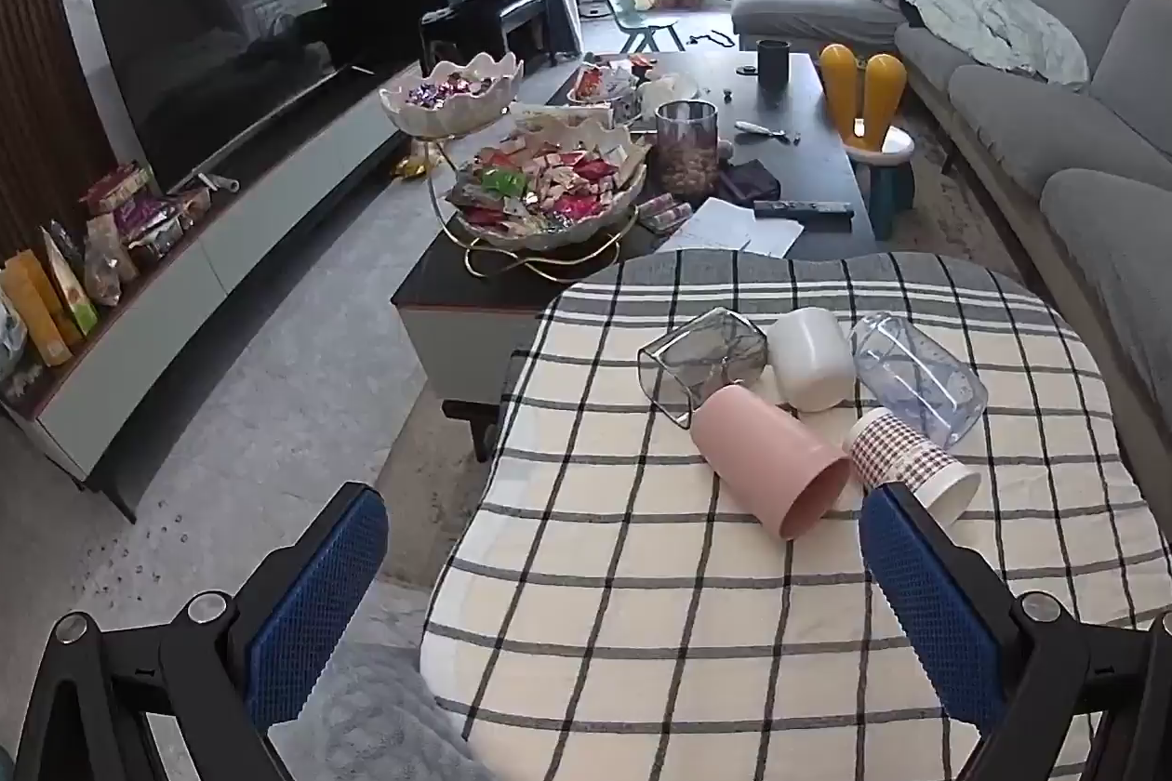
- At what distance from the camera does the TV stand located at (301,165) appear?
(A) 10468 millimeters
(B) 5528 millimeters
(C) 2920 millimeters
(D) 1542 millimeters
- D
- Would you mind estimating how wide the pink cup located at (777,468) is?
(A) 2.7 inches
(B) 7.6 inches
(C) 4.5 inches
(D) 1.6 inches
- A
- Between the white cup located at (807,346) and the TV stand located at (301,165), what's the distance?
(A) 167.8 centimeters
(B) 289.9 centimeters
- A
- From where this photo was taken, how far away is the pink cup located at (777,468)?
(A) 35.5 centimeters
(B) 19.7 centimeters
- A
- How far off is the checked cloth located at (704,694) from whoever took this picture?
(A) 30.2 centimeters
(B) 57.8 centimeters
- A
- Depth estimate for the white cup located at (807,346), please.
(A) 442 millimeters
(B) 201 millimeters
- A
